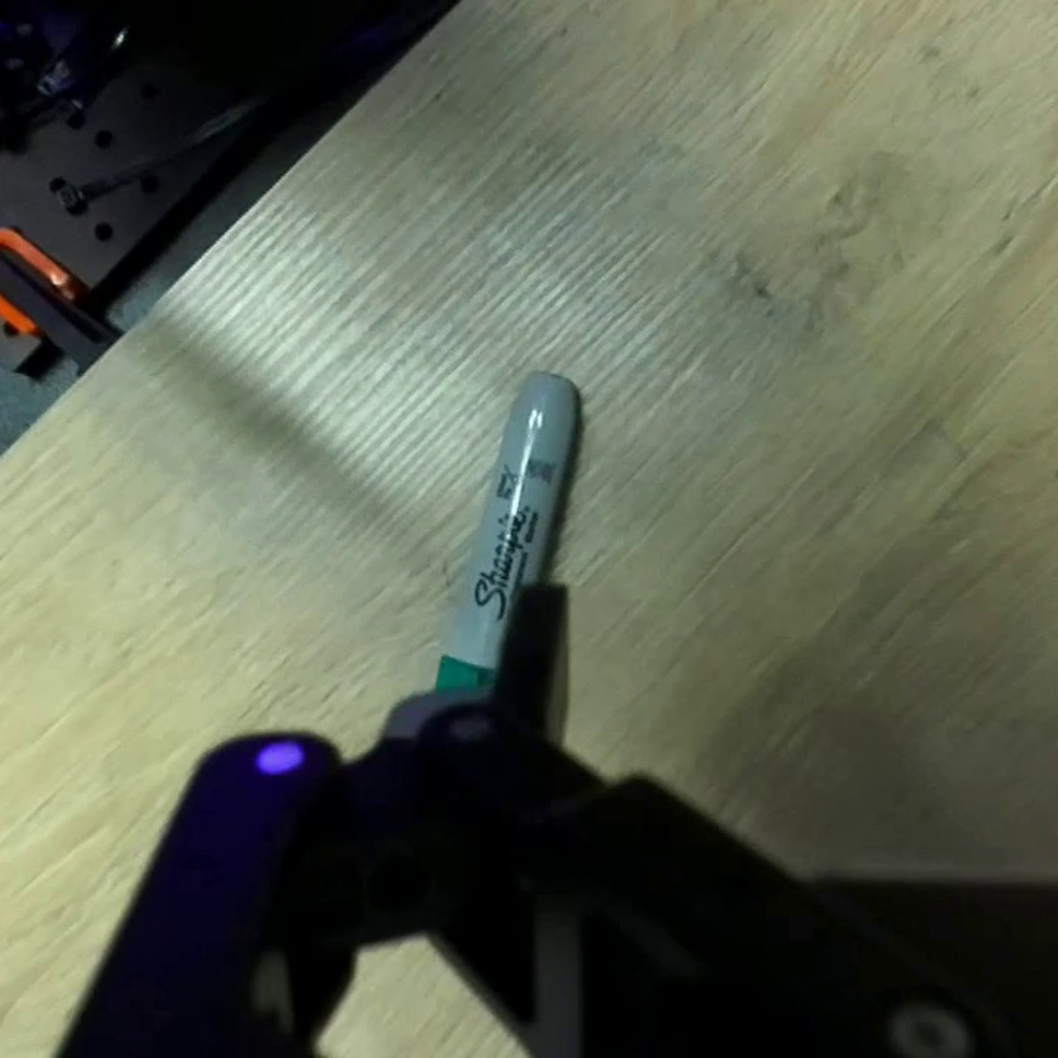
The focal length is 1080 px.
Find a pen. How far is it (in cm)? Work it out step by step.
Location: (510, 553)
Edges: (478, 527), (550, 547)
Size in pixels = sqrt((550 - 478)^2 + (547 - 527)^2) = 75 px
Actual size: about 2.2 cm
Depth = focal length * actual size / size in pixels = 1080 * 2.2 / 75 = 31.7 cm
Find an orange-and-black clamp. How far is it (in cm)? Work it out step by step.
Location: (13, 276)
Edges: (16, 329), (65, 269)
Size in pixels = sqrt((65 - 16)^2 + (329 - 269)^2) = 77 px
Actual size: about 3.1 cm
Depth = focal length * actual size / size in pixels = 1080 * 3.1 / 77 = 43.5 cm
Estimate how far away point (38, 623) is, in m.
0.331
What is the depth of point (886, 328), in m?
0.324
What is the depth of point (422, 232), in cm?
33.0
